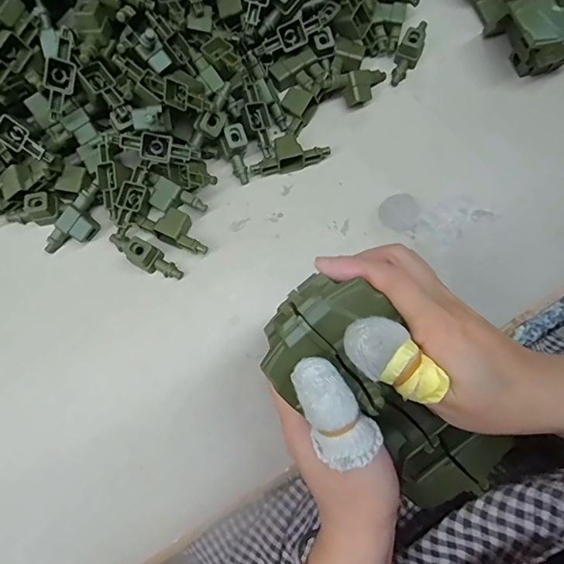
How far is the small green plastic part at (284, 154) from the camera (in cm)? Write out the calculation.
Endpoints: (248, 168), (330, 149)
Real size ≈ 7.1 cm
Size in the image = √((330 - 248)² + (168 - 149)²) = 84 px
Focal length ≈ 450 px
Depth = focal length · real size / size in the image = 450 · 7.1 / 84 = 38.0 cm
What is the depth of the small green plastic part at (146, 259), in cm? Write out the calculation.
Endpoints: (110, 236), (183, 277)
Real size ≈ 6.7 cm
Size in the image = √((183 - 110)² + (277 - 236)²) = 84 px
Depth = focal length · real size / size in the image = 450 · 6.7 / 84 = 35.9 cm
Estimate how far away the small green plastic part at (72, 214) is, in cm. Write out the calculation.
Endpoints: (96, 179), (47, 252)
Real size ≈ 7.2 cm
Size in the image = √((96 - 47)² + (252 - 179)²) = 88 px
Depth = focal length · real size / size in the image = 450 · 7.2 / 88 = 36.8 cm
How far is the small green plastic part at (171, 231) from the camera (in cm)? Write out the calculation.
Endpoints: (137, 215), (207, 251)
Real size ≈ 6.4 cm
Size in the image = √((207 - 137)² + (251 - 215)²) = 79 px
Depth = focal length · real size / size in the image = 450 · 6.4 / 79 = 36.5 cm
